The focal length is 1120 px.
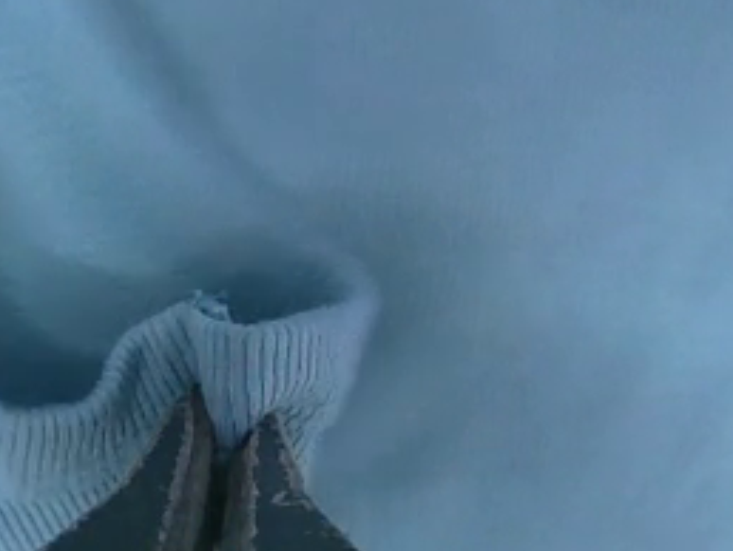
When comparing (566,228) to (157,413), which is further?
(566,228)

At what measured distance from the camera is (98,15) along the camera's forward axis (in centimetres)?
15.7

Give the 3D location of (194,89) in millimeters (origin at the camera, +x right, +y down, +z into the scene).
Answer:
(-26, -28, 165)

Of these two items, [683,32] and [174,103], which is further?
[683,32]

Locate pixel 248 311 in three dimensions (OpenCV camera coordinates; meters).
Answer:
(-0.019, 0.006, 0.177)

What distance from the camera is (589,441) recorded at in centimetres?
21.0

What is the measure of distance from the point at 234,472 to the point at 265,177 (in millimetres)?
69

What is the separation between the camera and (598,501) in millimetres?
215

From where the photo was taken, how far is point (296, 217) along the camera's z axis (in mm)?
177

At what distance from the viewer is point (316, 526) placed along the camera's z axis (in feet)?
0.327

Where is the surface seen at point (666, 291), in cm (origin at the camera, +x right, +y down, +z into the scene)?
(5.3, 0.3, 20.4)

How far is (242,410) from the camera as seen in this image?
15.5 centimetres

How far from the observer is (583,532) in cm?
21.7

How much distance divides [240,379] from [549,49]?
74mm

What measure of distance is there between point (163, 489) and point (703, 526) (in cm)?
14.8

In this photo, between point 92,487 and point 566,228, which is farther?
point 566,228

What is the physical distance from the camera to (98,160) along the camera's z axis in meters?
0.162

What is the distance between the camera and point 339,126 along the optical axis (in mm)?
175

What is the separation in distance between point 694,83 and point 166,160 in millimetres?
90

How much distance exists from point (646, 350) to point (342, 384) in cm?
6.2
